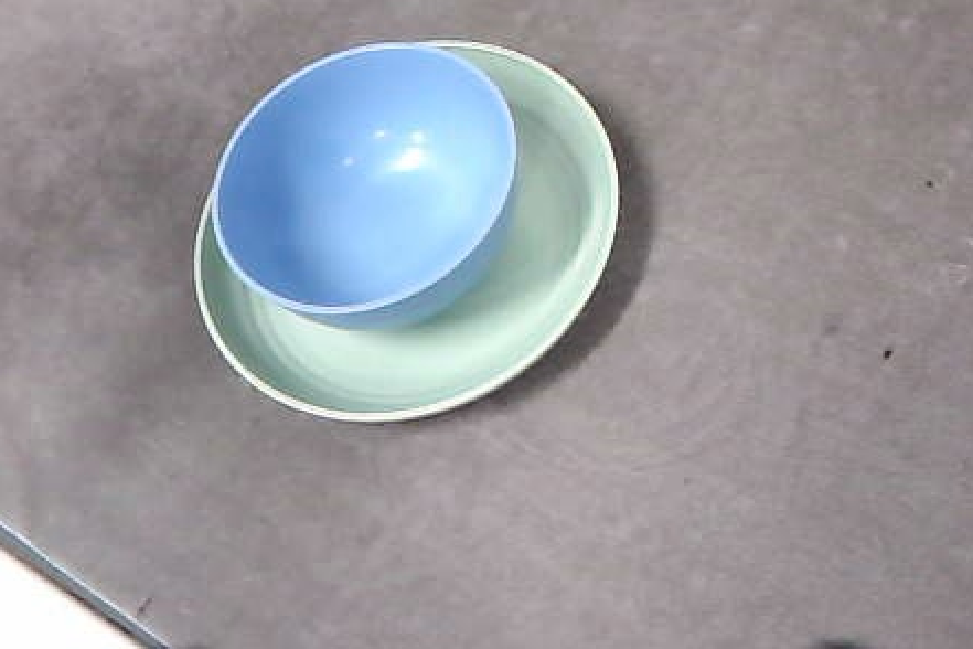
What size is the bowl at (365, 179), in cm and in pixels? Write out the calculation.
True size: about 13.1 cm
Edges: (215, 186), (510, 186)
Size in pixels = 510 - 215 = 295 px
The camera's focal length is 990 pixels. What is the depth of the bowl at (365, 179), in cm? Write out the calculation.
Depth = focal length * true size / size in pixels = 990 * 13.1 / 295 = 44.0 cm
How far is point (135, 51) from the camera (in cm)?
56.2
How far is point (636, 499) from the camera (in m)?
0.40
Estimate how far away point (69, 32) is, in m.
0.58
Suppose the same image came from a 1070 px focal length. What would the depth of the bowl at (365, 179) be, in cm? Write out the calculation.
Depth = focal length * true size / size in pixels = 1070 * 13.1 / 295 = 47.5 cm
